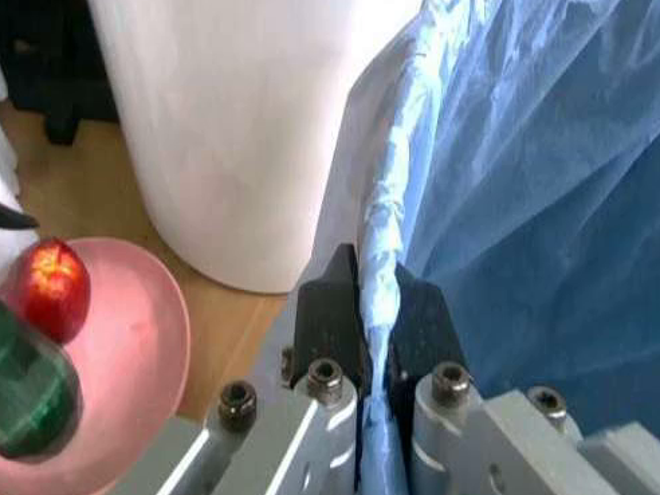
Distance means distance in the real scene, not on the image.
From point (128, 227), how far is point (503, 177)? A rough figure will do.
431 mm

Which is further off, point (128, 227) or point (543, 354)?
point (128, 227)

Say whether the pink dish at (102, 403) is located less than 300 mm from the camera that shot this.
nope

